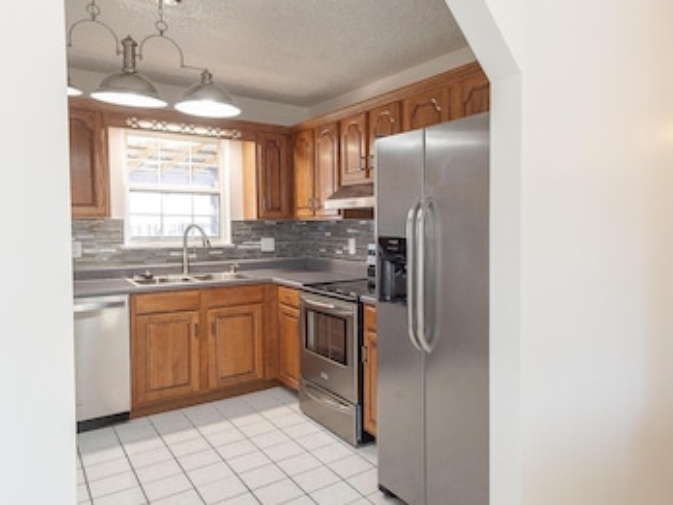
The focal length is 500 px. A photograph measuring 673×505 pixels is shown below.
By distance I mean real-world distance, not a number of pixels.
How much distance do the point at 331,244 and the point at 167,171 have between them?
1.50 m

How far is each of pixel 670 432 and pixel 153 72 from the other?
4114mm

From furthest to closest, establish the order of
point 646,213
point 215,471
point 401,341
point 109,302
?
point 109,302 > point 215,471 > point 401,341 > point 646,213

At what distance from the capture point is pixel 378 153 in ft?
8.06

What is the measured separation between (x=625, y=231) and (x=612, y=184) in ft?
0.63

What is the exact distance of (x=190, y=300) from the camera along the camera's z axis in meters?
3.97

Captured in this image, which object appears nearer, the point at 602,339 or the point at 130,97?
the point at 602,339

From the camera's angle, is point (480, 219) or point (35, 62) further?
point (480, 219)

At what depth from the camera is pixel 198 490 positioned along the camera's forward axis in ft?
9.07

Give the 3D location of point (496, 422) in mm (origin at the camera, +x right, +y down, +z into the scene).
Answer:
(501, 529, 1507)

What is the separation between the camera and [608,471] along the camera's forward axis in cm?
167

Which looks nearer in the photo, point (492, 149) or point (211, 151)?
point (492, 149)

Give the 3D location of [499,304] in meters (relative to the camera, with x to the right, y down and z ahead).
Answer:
(0.50, 0.16, 1.47)

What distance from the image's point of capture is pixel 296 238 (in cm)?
508

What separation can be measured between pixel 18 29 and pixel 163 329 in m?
3.26

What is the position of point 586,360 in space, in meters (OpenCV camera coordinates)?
(0.86, 0.37, 1.60)

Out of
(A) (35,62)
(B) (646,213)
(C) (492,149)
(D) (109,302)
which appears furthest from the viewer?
(D) (109,302)

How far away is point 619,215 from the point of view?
1.66 meters

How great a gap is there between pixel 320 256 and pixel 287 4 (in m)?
2.57

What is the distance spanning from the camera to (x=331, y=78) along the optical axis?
4001mm

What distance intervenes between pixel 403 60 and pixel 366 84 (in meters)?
0.67

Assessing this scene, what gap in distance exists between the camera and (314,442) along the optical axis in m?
3.25

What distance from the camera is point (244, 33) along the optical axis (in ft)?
10.3
